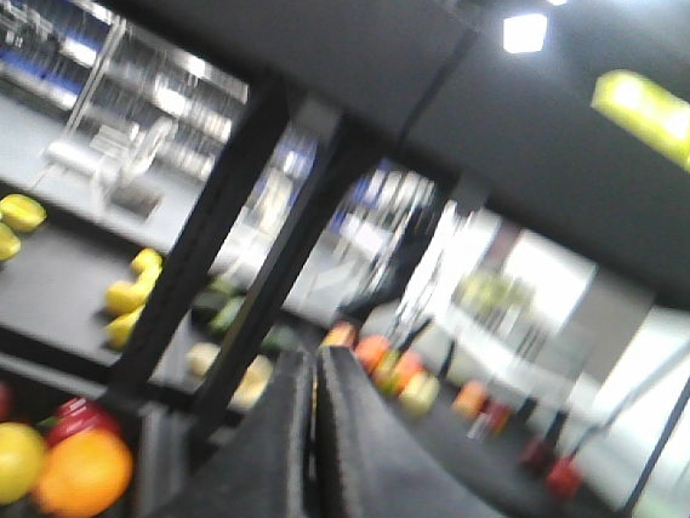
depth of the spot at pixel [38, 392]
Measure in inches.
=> 31.3
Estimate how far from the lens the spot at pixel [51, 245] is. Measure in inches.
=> 55.1
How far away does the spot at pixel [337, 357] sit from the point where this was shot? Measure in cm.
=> 11.3
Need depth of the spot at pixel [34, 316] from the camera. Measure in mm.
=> 1058
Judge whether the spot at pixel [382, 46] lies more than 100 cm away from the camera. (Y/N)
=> N
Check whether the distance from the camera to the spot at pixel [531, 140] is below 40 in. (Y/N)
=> Y
